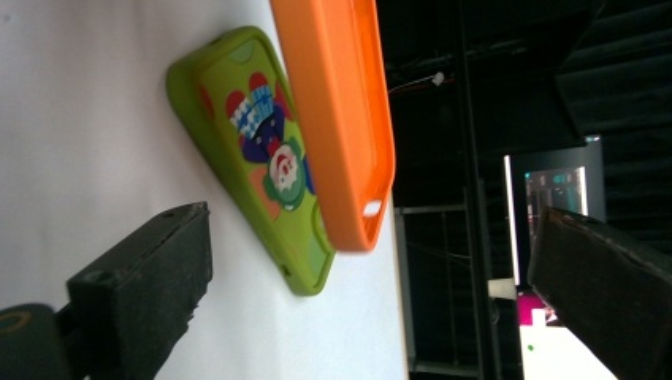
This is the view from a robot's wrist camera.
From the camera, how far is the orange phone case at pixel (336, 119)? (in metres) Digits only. 0.086
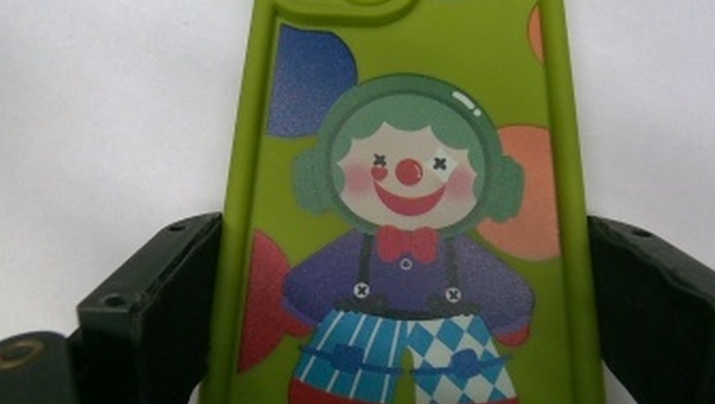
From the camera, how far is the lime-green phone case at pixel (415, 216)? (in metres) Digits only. 0.084
